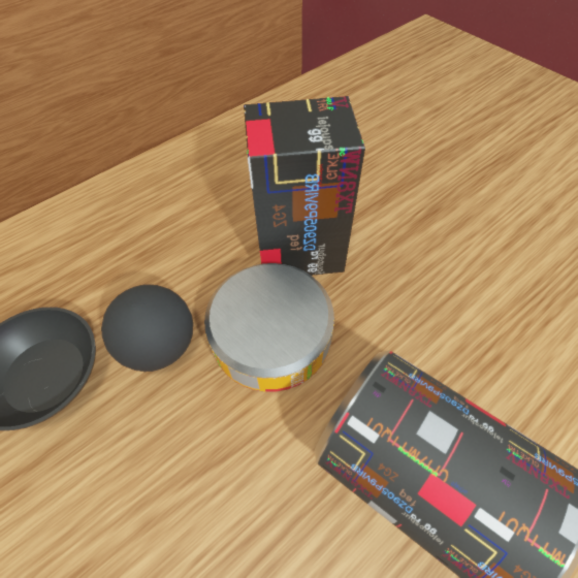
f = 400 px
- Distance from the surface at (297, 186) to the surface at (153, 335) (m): 0.123 meters
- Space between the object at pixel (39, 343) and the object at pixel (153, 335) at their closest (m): 0.008 meters
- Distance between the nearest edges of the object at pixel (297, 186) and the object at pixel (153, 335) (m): 0.062 meters
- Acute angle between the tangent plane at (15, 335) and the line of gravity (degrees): 39°
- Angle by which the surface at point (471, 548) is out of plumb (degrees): 39°
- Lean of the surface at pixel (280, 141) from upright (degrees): 90°
